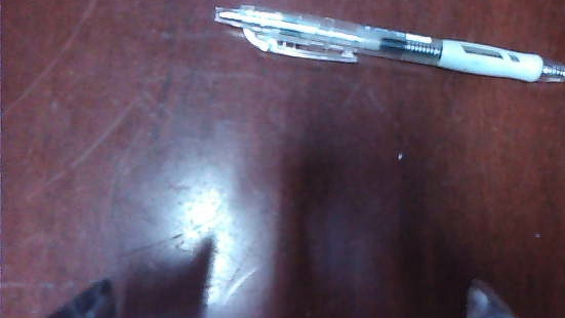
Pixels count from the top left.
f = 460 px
How far vertically does the silver pen located at 292,34 sit from the gripper's forward line, in the gripper's own frame (m)? Format: JSON Positive means down.
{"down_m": -0.021}

Along the gripper's forward direction, how far do the fingertips have left to the silver pen located at 292,34 (m)? Format: JSON
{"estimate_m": 0.106}

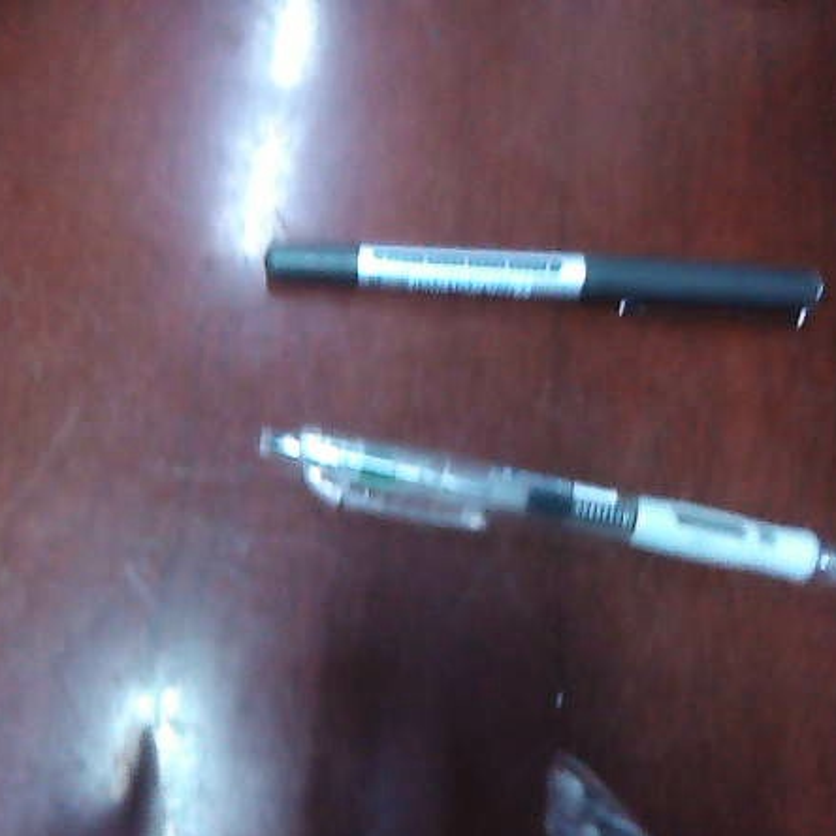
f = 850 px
How far vertically does the black pen located at 467,272 sit from the gripper's forward line, in the gripper's own frame (m)? Format: JSON Use signs: + is down.
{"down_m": -0.016}

Along the gripper's forward direction, how far do the fingertips have left to the black pen located at 467,272 (m)? Format: JSON
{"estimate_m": 0.145}

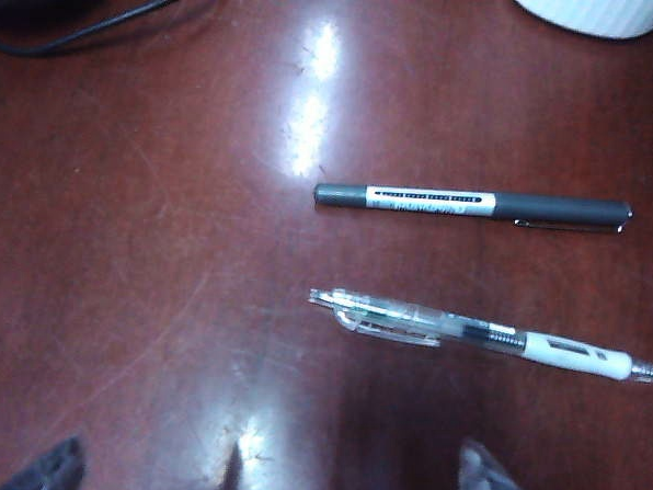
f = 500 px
Along the gripper's forward direction, how far do the fingertips have left to the silver pen located at 367,315 (m)? Format: JSON
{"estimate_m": 0.103}

